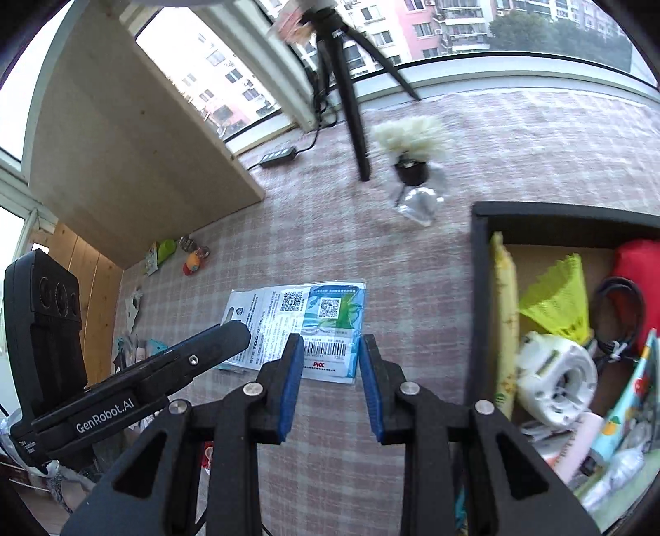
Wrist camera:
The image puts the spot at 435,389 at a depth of 17.2 centimeters.
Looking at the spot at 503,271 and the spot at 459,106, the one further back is the spot at 459,106.
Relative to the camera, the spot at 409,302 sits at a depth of 20.3 centimeters.
